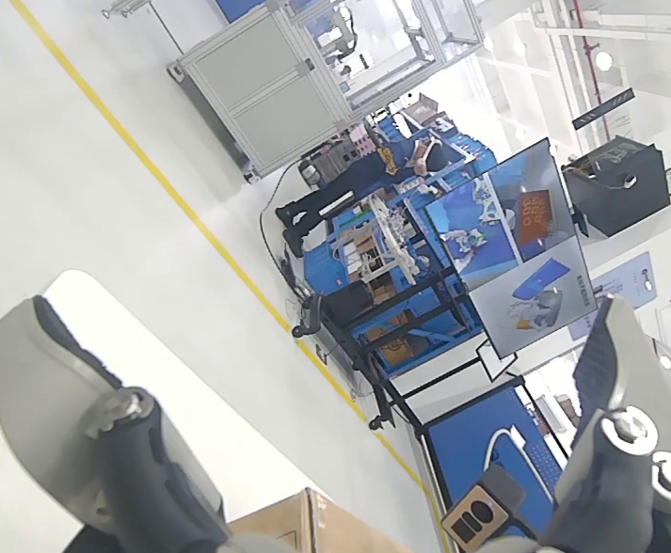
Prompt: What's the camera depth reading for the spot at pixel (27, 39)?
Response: approximately 1.76 m

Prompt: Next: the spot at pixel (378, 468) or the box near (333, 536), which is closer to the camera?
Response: the box near (333, 536)

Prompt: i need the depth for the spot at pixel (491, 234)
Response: approximately 2.59 m

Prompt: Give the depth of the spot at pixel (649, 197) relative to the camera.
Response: approximately 3.25 m

